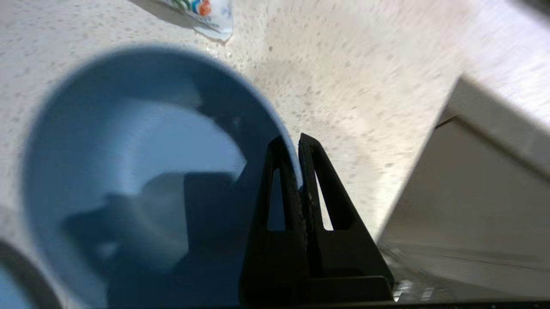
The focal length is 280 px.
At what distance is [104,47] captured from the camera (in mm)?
196

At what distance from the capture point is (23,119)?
0.180m

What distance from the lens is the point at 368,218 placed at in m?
0.186

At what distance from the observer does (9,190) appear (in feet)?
0.572

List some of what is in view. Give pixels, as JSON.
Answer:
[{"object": "printed packet", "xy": [202, 10]}, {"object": "bowl", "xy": [129, 171]}]
